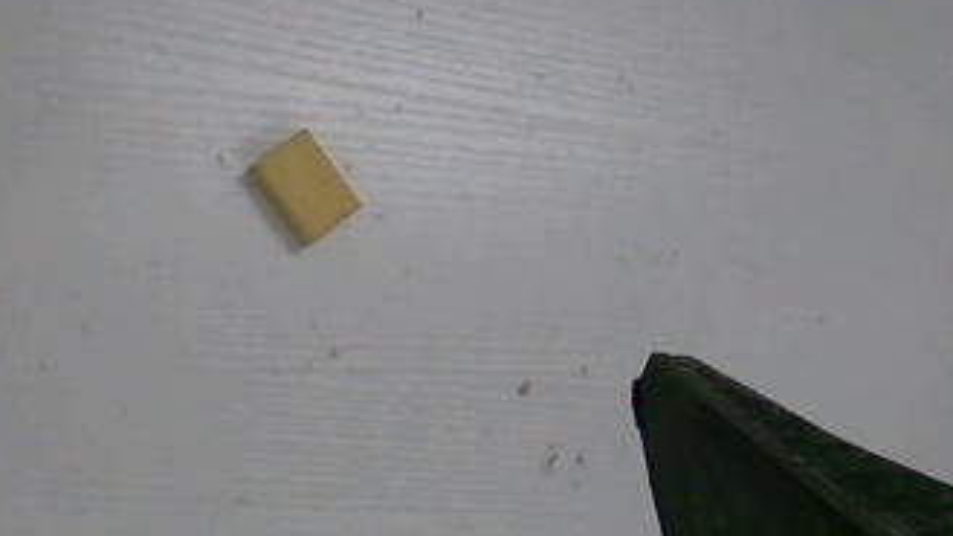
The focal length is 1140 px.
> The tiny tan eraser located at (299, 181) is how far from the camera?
about 36.7 cm
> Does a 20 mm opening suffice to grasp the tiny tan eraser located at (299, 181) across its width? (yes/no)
no
